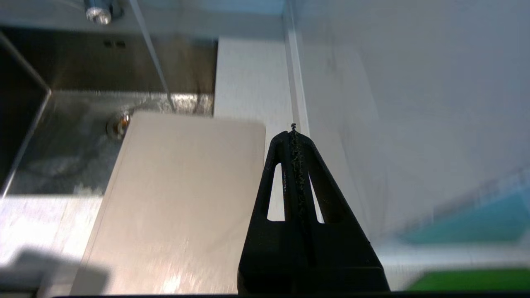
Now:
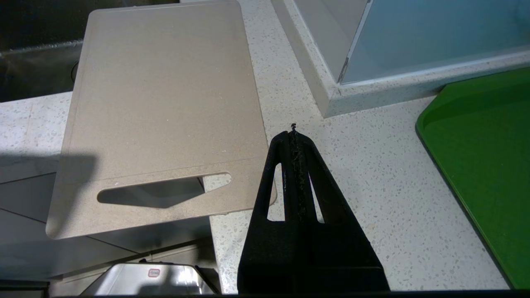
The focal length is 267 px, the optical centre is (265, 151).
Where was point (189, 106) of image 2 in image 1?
[197, 241]
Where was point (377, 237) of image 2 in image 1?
out of view
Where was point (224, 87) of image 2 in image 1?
[232, 226]
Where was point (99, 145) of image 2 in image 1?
[114, 261]
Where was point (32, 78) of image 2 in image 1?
[72, 124]
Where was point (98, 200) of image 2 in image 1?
out of view
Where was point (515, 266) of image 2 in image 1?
out of view
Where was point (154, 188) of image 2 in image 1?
out of view
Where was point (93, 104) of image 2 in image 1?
[117, 217]
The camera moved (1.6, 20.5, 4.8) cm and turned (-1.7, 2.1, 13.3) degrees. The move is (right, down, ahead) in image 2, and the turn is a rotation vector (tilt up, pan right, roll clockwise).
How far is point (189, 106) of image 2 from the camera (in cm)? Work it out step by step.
Same point in image 1: (197, 241)
Lens distortion: small
With the camera's turn undone = (197, 241) rotated by (1.7, -2.1, -13.3) degrees = (209, 247)
Disparity in y = 247 - 106 = 141 px
Pixels from centre = 247 - 151 = 96 px
Depth = (focal length * move down - pixels from centre * move ahead) / disparity = (267 * 20.5 - 96 * 4.8) / 141 = (5473.5 - 460.8) / 141 = 5012.7 / 141 = 35.6 cm
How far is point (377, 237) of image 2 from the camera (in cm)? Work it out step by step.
Same point in image 1: out of view, so can't triangulate
Depth by eye ~ 27.9 cm
